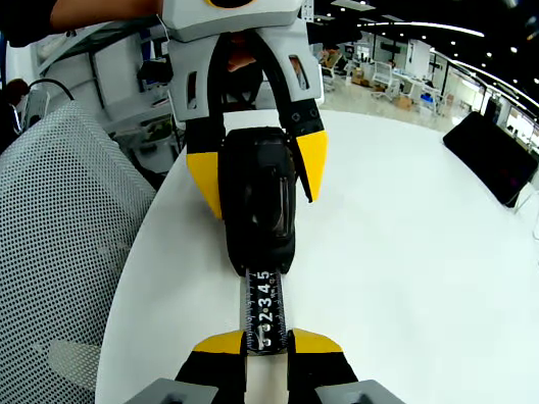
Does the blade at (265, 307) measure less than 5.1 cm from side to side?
yes

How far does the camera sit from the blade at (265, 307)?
Close to 5 in.

